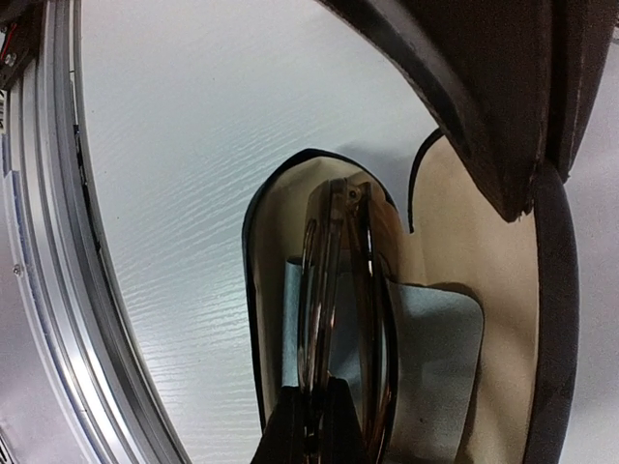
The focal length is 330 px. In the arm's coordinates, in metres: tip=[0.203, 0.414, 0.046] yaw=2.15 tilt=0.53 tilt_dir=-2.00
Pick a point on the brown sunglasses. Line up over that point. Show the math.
Brown sunglasses: pixel (330, 290)
Where the gripper would land: (300, 402)
Error right in the image ≈ 0.007 m
Error up in the image ≈ 0.033 m
Image right, in the arm's axes = (cos(yaw), sin(yaw)) = (cos(2.15), sin(2.15)) = (-0.547, 0.837)
Image up, in the arm's axes = (-sin(yaw), cos(yaw)) = (-0.837, -0.547)
Move = error right × image right + error up × image up = 0.007 × (-0.547, 0.837) + 0.033 × (-0.837, -0.547) = (-0.031, -0.012) m
Goal = tip + move = (0.203, 0.414) + (-0.031, -0.012) = (0.172, 0.402) m
Distance to move = √((-0.031)² + (-0.012)²) = 0.033 m
Already lined up (within 0.02 m)? 0.033 ≥ 0.02, so no
